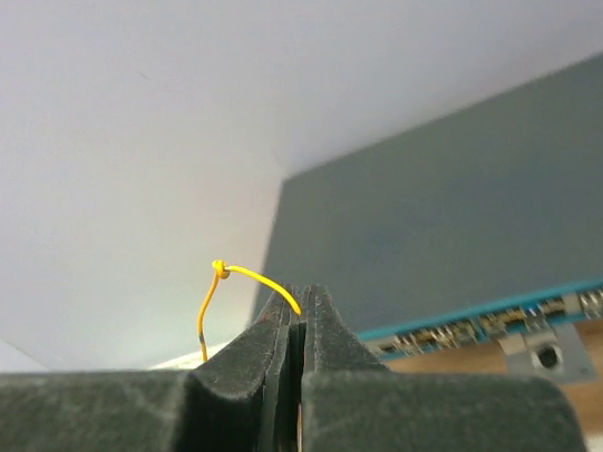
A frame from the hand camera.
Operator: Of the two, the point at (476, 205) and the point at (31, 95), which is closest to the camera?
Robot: the point at (476, 205)
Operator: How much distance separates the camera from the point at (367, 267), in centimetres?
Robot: 40.4 centimetres
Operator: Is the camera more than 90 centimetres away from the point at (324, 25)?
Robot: no
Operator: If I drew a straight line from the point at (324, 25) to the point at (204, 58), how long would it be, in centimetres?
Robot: 14.1 centimetres
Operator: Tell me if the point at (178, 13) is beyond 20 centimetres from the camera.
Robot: yes
